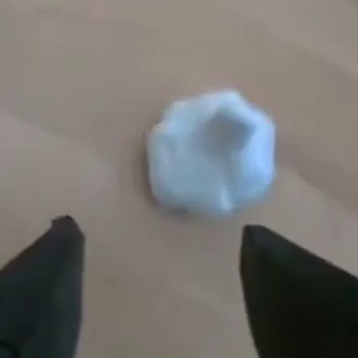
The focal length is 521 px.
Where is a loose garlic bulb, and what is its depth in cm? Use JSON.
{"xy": [213, 150], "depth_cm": 21.4}
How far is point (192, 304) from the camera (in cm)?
25.0
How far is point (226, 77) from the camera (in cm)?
26.4
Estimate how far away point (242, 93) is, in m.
0.265
